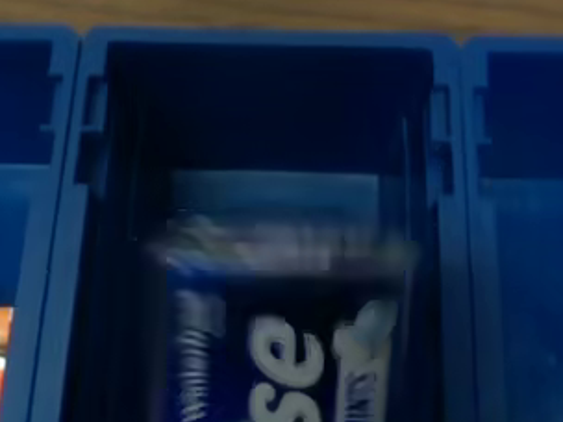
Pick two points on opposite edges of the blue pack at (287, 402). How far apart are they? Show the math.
Actual size ≈ 3.0 cm
Edge pixels: (162, 400), (388, 404)
Size in pixels = √((388 - 162)² + (404 - 400)²) = 226 px
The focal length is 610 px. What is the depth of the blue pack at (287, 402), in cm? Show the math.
Depth = focal length × actual size / size in pixels = 610 × 3.0 / 226 = 8.1 cm
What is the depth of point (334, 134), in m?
0.205
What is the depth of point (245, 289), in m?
0.081
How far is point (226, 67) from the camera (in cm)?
17.2
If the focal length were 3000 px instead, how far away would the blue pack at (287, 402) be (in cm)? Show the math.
Depth = focal length × actual size / size in pixels = 3000 × 3.0 / 226 = 39.8 cm
